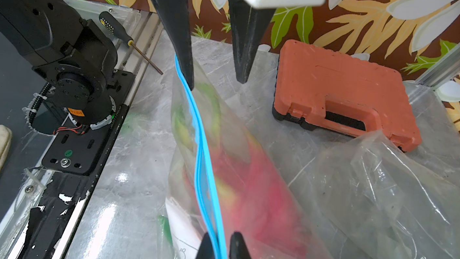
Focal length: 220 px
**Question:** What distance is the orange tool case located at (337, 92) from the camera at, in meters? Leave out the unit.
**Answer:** 0.424

